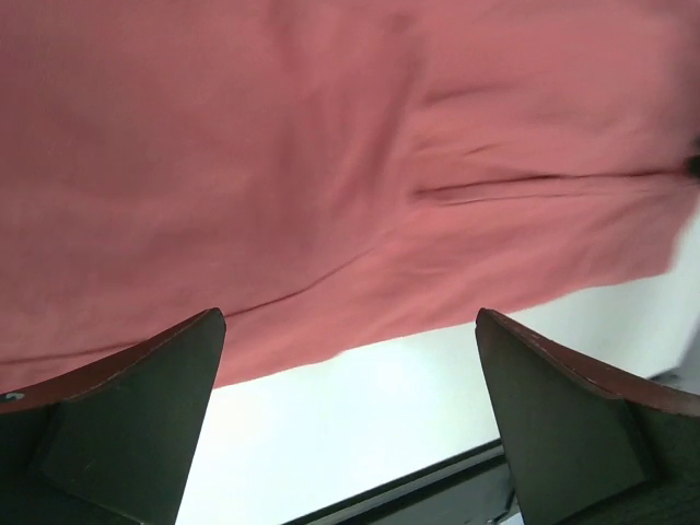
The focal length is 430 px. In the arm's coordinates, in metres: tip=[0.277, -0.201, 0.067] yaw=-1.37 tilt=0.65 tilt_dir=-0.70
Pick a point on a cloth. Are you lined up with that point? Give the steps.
Cloth: pixel (346, 174)
Going straight down, the gripper lands at: (267, 250)
Offset right in the picture ≈ 0.042 m
Offset up in the picture ≈ 0.030 m
Picture right, in the arm's axes = (cos(yaw), sin(yaw)) = (cos(-1.37), sin(-1.37)) = (0.199, -0.980)
Picture up, in the arm's axes = (-sin(yaw), cos(yaw)) = (0.980, 0.199)
Move = offset right · picture right + offset up · picture up = 0.042 · (0.199, -0.980) + 0.030 · (0.980, 0.199) = (0.038, -0.035) m
Goal = tip + move = (0.277, -0.201) + (0.038, -0.035) = (0.315, -0.236) m
Distance to move = √(0.038² + (-0.035)²) = 0.052 m
Lined up (within 0.02 m)? 0.052 ≥ 0.02, so no
